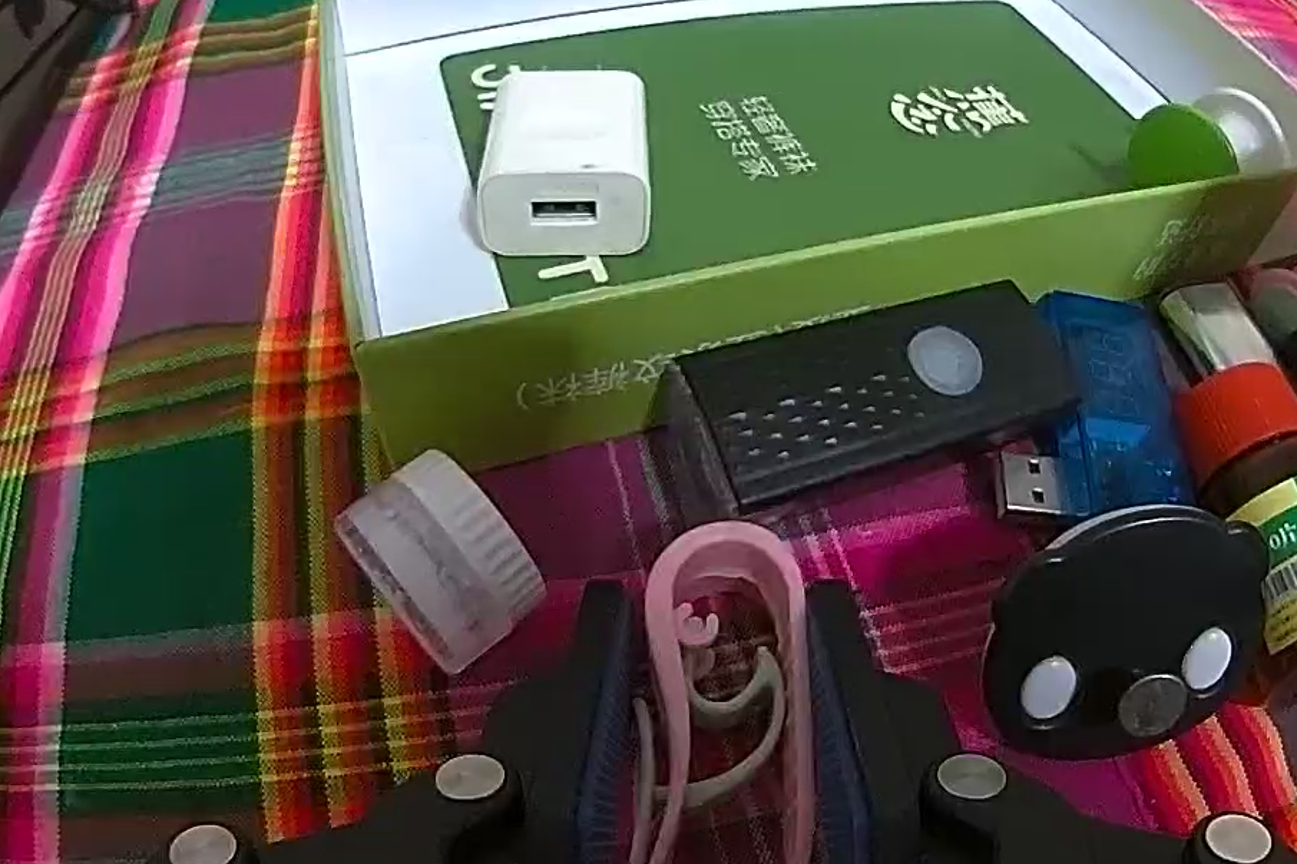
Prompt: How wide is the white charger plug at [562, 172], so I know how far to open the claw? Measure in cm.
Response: 3.1 centimeters

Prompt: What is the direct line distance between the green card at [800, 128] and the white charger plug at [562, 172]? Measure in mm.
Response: 73 millimeters

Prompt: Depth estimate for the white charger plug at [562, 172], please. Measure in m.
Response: 0.157 meters

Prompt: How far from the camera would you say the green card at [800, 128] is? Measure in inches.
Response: 8.1 inches

